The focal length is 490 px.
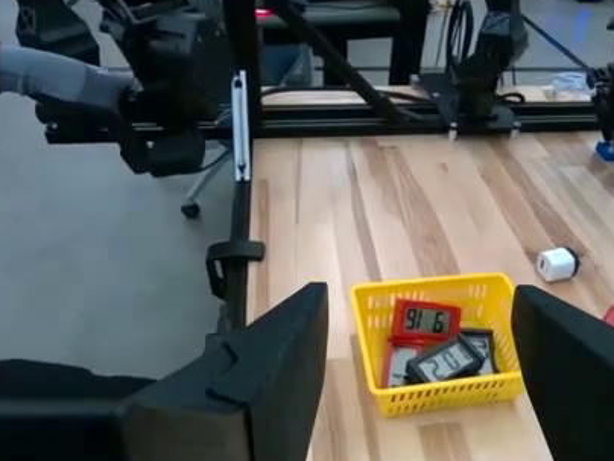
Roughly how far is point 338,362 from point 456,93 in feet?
1.813

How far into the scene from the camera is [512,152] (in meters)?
0.731

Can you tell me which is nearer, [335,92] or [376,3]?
[335,92]

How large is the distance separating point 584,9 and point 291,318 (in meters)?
5.406

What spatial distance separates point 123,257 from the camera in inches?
74.97

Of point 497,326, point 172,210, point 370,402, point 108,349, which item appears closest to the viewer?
point 370,402

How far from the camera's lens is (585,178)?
0.673m

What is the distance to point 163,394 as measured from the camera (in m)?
0.063

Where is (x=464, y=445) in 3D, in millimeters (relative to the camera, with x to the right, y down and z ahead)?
(127, 173, 385)

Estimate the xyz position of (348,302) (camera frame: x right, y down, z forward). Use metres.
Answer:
(0.045, 0.074, 0.510)

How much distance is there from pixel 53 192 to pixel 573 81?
2.060 metres

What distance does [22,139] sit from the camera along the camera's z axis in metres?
2.575

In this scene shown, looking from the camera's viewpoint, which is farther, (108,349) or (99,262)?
(99,262)

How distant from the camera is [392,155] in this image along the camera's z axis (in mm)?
726

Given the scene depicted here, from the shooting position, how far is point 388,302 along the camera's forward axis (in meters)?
0.457

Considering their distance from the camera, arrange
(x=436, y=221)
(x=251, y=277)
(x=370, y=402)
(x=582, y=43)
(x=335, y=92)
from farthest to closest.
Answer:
(x=582, y=43)
(x=335, y=92)
(x=436, y=221)
(x=251, y=277)
(x=370, y=402)

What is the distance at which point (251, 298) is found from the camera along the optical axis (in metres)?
0.517

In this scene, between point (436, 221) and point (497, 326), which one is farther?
point (436, 221)

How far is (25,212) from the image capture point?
2.128 metres

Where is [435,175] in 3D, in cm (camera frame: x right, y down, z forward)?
(18.5, -7.8, 68.6)

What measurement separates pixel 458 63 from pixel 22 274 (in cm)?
169.8

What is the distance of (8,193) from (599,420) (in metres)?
2.508

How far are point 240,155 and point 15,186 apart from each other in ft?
6.407
